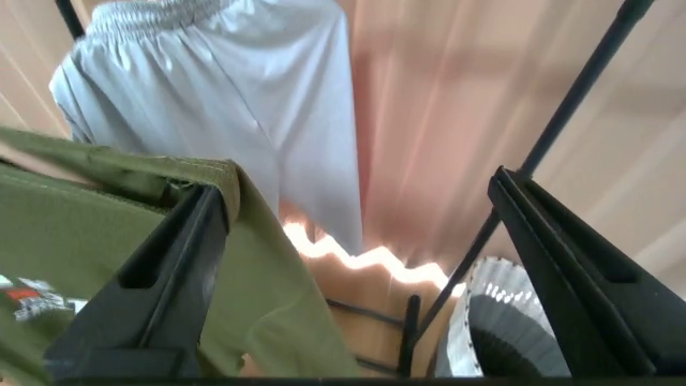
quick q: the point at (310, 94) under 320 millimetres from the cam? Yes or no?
no

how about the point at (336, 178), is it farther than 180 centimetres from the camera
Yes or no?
no

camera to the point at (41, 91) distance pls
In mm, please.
932 millimetres

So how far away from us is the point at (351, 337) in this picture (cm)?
110.1 centimetres

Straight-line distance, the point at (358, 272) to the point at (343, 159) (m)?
0.625 metres

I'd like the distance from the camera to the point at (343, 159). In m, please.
0.718 metres

